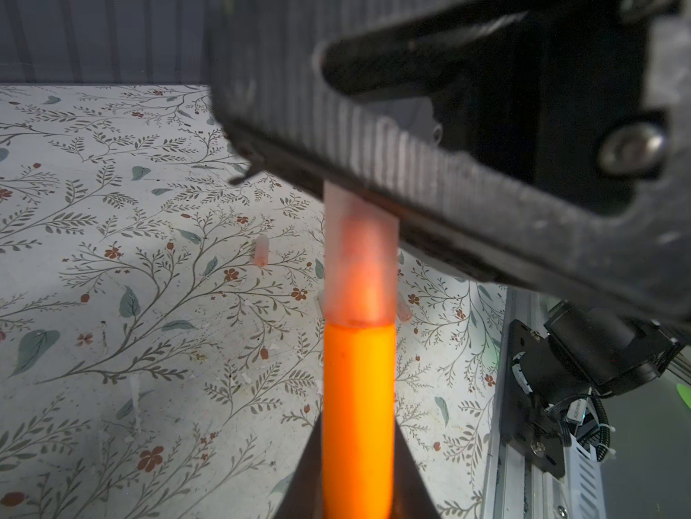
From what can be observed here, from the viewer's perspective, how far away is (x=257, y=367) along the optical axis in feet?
0.859

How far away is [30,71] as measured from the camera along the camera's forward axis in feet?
1.412

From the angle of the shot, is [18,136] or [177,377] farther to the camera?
[18,136]

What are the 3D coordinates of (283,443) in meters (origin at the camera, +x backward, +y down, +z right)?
(-0.230, 0.135, -0.048)

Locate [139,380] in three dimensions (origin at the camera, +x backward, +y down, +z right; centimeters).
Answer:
(-22.4, 8.5, -15.5)

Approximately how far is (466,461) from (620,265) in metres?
0.300

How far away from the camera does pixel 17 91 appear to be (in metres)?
0.384

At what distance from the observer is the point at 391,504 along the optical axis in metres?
0.062

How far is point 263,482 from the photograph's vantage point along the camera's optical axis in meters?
0.210

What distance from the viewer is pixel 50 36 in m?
0.426

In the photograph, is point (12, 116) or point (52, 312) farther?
point (12, 116)

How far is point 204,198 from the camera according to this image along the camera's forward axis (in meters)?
0.382

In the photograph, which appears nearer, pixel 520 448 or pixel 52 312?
pixel 52 312

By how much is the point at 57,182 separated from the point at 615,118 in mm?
442

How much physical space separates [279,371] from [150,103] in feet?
1.546

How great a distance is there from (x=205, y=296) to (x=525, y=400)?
376 millimetres

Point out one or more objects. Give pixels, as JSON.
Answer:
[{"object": "translucent pen cap", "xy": [360, 261]}, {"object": "orange pen", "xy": [358, 368]}]

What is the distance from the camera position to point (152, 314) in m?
0.260
